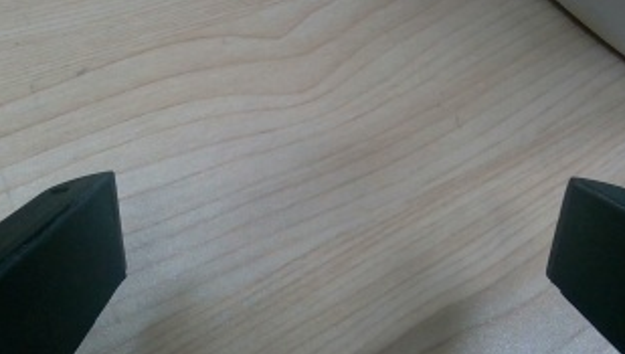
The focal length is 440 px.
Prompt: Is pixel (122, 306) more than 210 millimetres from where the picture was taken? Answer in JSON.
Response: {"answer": false}

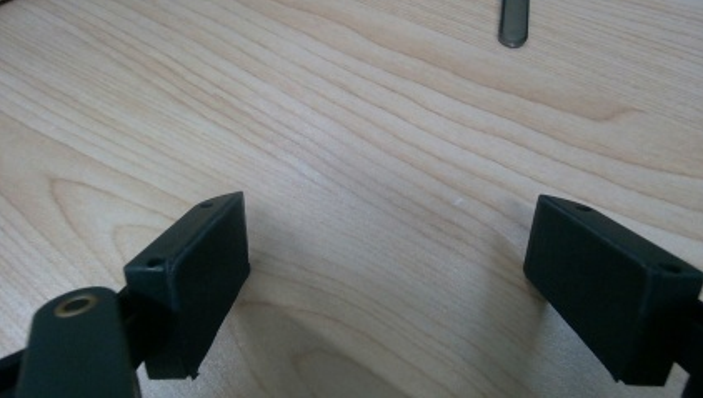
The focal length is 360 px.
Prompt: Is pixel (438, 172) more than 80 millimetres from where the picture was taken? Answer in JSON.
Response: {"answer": true}

